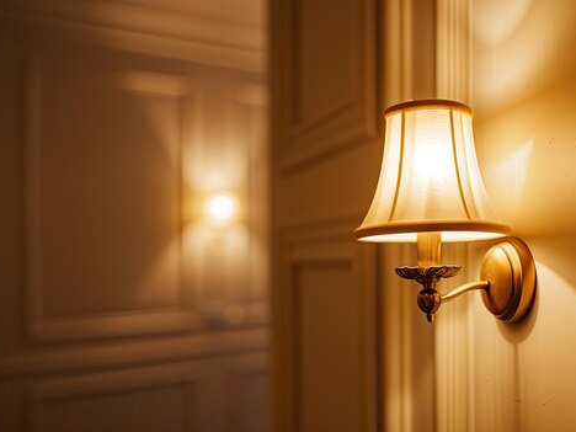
real distance the ornate brass fitting at (492,282) to the golden wall lamp at (446,208)	15.9 cm
real distance the round brass wall plate at (508,280) to pixel (473,46)	28.6 cm
real distance pixel (521,63) to pixel (565,364)	32.9 cm
larger camera distance the golden wall lamp at (446,208) or the ornate brass fitting at (492,282)	the ornate brass fitting
camera depth of the round brass wall plate	86.1 cm
pixel (565,364) observed depth	81.3 cm
nearest pick (pixel (564,22), pixel (473,46))	pixel (564,22)
